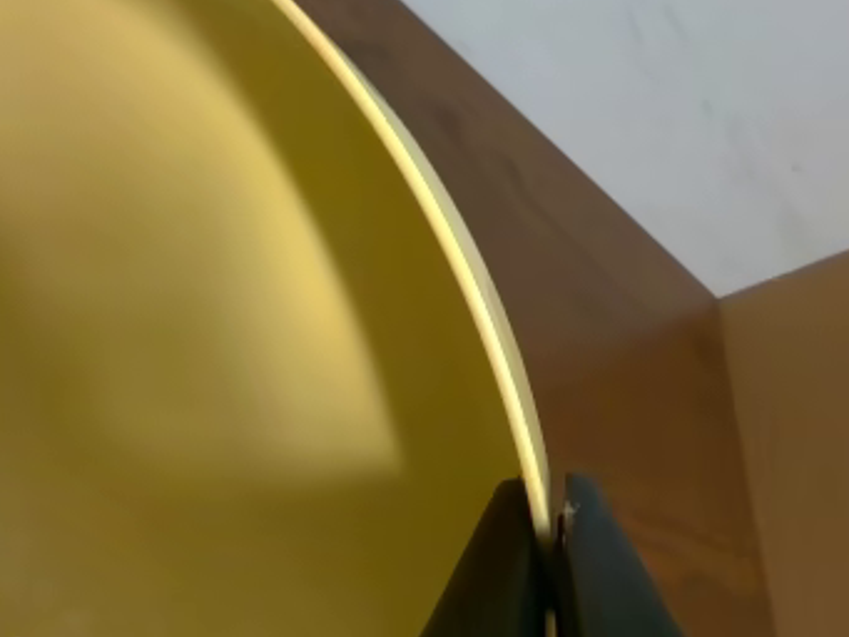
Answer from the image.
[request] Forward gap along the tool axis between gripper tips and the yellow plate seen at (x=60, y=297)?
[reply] 43 millimeters.
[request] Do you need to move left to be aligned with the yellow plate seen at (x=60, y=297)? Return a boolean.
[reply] True
